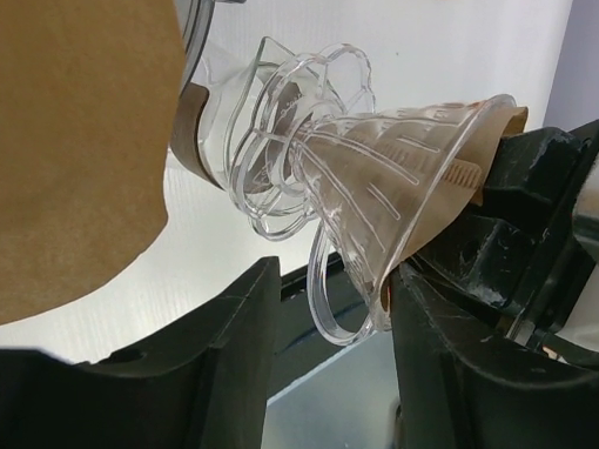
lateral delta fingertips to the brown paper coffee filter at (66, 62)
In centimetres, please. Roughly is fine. 4 centimetres to the left
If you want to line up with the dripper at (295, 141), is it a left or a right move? left
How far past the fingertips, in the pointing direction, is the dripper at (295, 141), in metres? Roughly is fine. 0.08 metres
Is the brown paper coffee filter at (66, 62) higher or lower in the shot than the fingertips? higher
